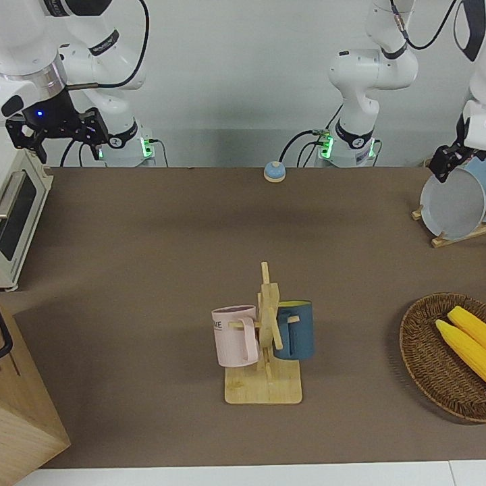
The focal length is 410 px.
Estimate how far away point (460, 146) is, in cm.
71.1
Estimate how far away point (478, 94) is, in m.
0.606
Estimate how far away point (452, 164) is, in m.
0.747
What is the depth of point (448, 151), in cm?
71.3
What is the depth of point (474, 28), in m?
0.570
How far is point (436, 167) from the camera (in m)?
0.756
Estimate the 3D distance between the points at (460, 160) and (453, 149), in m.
0.036
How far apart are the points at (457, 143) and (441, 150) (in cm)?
2.8
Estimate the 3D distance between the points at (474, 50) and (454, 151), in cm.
17.5
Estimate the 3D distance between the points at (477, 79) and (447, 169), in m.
0.185
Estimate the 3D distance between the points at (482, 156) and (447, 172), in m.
0.100
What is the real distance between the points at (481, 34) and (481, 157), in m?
0.297
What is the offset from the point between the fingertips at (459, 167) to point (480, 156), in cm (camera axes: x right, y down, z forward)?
3.7, -2.1, -0.7
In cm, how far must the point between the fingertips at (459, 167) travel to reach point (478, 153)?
4.3
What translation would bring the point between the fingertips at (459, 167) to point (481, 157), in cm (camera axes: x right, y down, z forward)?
3.9, -1.8, -0.8
